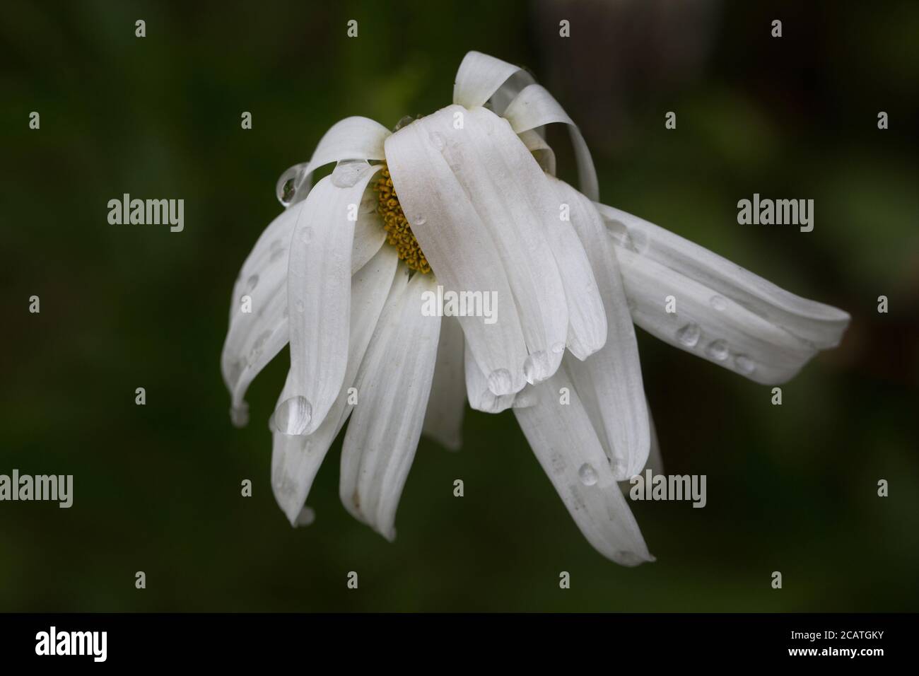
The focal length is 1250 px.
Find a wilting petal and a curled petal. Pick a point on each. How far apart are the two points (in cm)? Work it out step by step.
Wilting petal: at (618, 353), depth ≈ 11.3 cm
Curled petal: at (717, 305), depth ≈ 11.3 cm
Offset across the image ≈ 1.0 cm
Depth offset = 11.3 - 11.3 = 0.0 cm
Distance = sqrt(offset across the image^2 + depth offset^2) = sqrt(1.0^2 + 0.0^2) = 1.0 cm
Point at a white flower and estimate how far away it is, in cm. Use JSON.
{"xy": [480, 360], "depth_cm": 10.9}
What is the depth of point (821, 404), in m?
0.17
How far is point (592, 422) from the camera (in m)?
0.12
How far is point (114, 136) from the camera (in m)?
0.17
